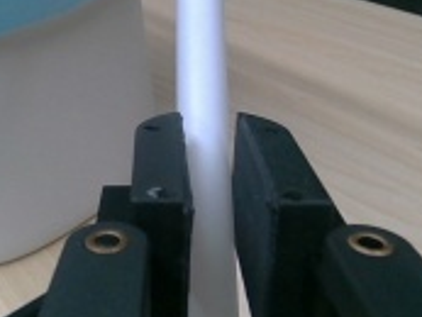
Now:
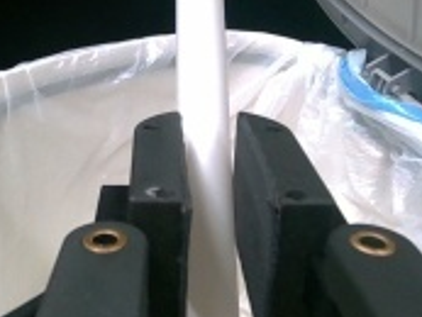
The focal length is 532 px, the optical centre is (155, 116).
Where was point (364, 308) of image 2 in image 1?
on the gripper
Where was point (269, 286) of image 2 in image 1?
on the gripper
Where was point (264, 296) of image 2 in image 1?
on the gripper
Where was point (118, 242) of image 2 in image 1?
on the gripper
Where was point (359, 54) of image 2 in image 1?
out of view
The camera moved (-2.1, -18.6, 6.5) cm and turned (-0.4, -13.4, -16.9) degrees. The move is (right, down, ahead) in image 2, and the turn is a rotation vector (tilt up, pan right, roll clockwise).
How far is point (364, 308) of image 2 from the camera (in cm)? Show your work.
Match in image 1: it moves with the camera, so can't triangulate
Depth by eye ~ 5.8 cm
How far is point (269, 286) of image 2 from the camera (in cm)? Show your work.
Match in image 1: it moves with the camera, so can't triangulate
Depth by eye ~ 7.6 cm
